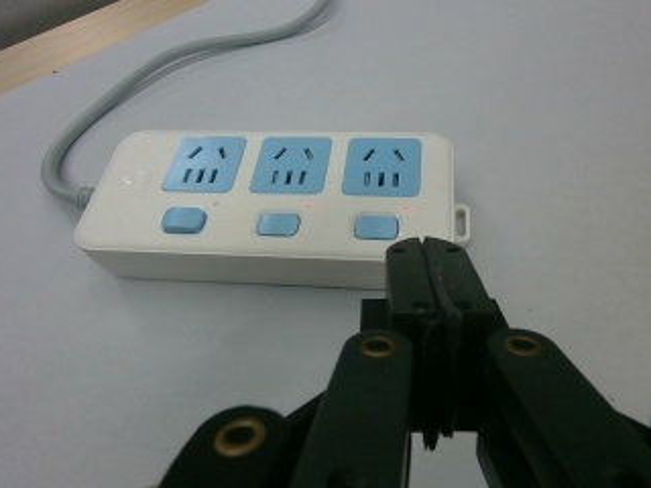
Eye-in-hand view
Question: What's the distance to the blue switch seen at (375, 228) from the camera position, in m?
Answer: It's 0.184 m away.

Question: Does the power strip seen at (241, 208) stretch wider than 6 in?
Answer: no

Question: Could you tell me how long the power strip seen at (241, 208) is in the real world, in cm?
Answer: Somewhere around 17.6 cm.

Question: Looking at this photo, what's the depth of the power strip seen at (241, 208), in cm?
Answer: 19.3 cm, roughly.

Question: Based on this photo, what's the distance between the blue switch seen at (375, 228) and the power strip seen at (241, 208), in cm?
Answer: It comes to 6.1 cm.

